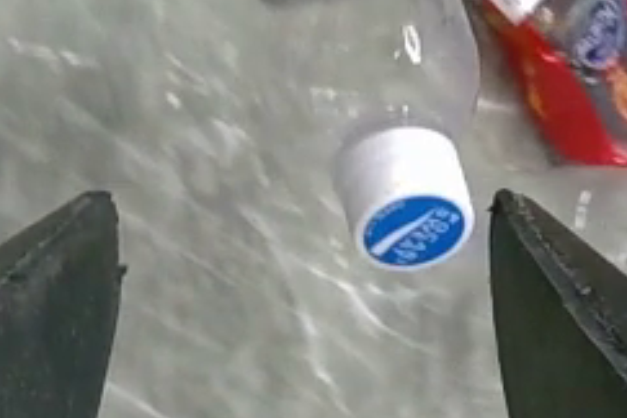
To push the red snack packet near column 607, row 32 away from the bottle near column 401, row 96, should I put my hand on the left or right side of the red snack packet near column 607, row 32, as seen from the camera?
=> left
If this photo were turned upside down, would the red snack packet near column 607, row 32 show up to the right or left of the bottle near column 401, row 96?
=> left
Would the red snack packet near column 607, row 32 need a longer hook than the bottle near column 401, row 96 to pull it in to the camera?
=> yes
